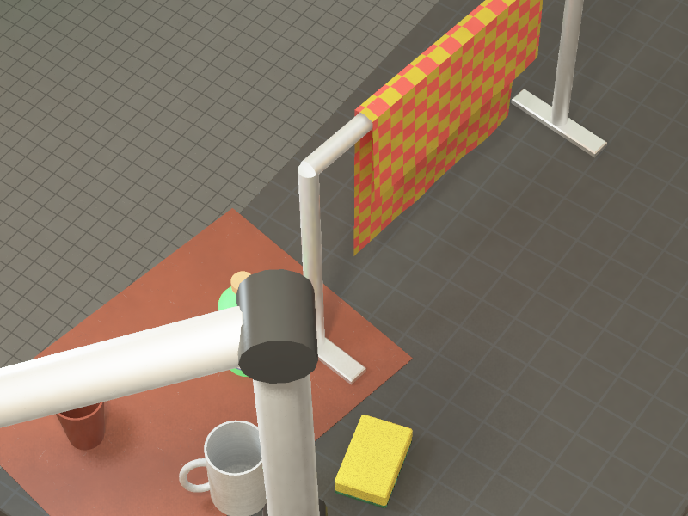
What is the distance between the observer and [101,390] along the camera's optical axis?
71.25 inches

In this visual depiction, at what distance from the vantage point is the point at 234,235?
263.7 cm

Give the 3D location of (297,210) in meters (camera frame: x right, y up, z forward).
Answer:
(-0.068, 0.070, 2.665)

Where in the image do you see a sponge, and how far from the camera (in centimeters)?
(373,461), 238.0 centimeters

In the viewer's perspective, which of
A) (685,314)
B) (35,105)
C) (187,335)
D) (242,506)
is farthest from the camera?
(35,105)

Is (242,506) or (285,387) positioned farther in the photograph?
(242,506)

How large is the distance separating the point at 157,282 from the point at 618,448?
2.251ft

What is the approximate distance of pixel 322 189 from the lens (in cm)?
268.7

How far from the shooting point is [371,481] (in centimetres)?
236.3

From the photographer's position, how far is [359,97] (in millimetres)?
2791

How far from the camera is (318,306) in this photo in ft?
7.958

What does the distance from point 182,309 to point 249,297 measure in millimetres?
799

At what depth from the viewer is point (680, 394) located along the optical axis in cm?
247.2

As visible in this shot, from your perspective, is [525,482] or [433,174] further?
[433,174]

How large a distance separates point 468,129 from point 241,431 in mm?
550

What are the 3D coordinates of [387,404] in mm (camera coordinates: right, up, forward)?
(59, -198, 2467)

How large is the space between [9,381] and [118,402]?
25.45 inches

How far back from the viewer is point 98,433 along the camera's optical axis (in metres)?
2.406
